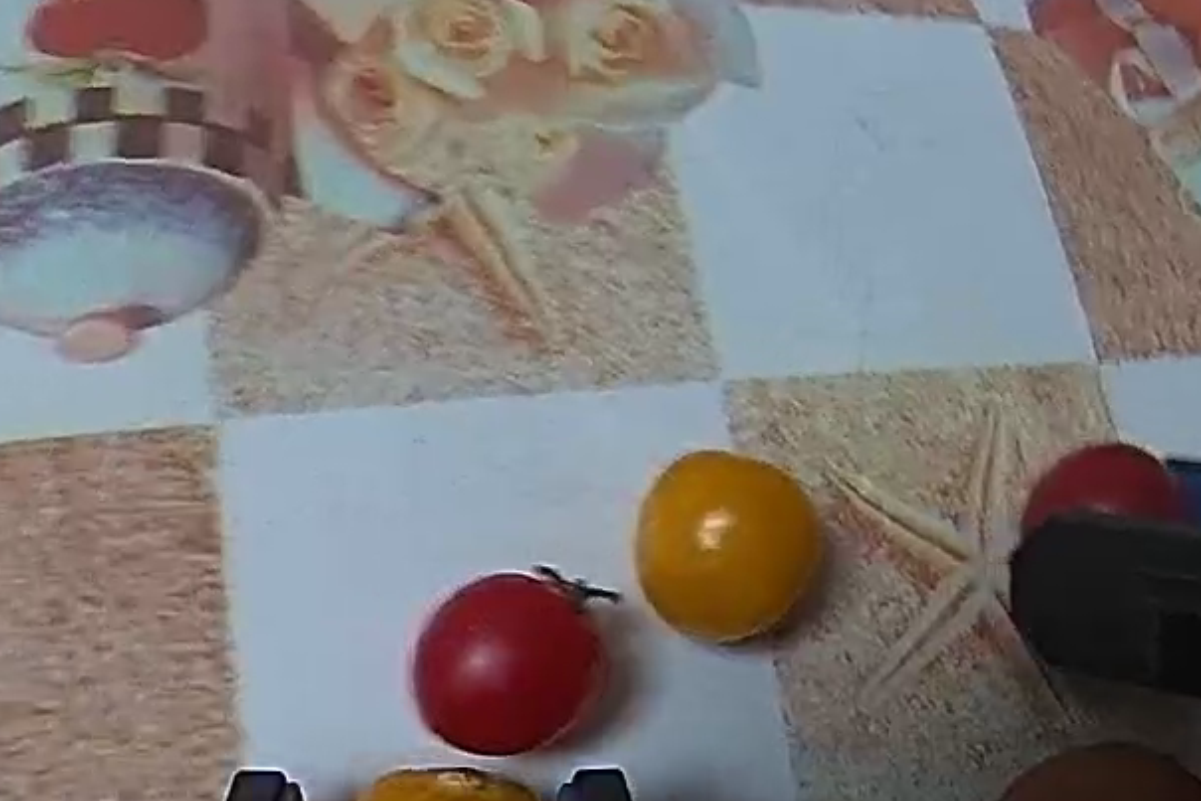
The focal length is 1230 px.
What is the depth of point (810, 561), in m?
0.138
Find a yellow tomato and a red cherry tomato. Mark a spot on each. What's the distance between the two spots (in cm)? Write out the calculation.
Yellow tomato: at (726, 537), depth: about 13.5 cm
Red cherry tomato: at (506, 662), depth: about 12.9 cm
Gap across the image: about 2.8 cm
Depth gap = 13.5 - 12.9 = 0.6 cm
Straight-line distance = sqrt(gap across the image^2 + depth gap^2) = sqrt(2.8^2 + 0.6^2) = 2.9 cm
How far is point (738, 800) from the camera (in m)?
0.143
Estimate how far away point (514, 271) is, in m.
0.162
